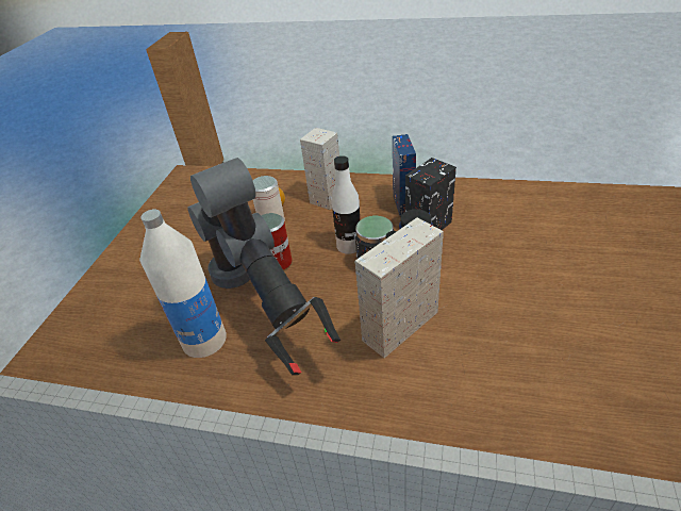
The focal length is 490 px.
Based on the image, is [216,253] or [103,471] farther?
[216,253]

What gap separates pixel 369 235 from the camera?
100.8 centimetres

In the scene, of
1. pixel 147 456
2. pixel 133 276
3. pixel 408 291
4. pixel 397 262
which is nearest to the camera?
pixel 147 456

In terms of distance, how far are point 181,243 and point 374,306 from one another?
1.102 feet

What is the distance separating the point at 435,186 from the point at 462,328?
0.310 meters

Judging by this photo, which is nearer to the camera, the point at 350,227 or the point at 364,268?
the point at 364,268

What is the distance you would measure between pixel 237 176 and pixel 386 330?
368 millimetres

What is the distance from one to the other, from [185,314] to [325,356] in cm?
26.4

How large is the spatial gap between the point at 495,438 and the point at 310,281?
0.490 m

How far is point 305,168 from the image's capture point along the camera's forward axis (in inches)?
47.88

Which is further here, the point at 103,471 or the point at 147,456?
the point at 103,471

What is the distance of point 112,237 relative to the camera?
2.596m

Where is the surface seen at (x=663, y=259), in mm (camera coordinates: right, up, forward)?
(681, -8, 1030)

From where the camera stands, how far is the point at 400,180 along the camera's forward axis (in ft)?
3.757

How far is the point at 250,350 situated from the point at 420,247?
0.388 meters

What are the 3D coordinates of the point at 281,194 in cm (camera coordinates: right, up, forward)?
(-15.2, 15.7, 125.5)

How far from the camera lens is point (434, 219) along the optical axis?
1112 millimetres

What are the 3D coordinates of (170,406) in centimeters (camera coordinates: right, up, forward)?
(-14.6, -13.0, 42.1)

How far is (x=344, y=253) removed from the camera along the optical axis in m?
1.130

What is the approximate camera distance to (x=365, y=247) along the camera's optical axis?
102.0 cm

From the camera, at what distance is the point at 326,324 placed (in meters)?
0.810

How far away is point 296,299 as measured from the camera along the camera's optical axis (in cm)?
83.8

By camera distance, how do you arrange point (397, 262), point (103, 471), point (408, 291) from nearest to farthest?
point (103, 471), point (397, 262), point (408, 291)
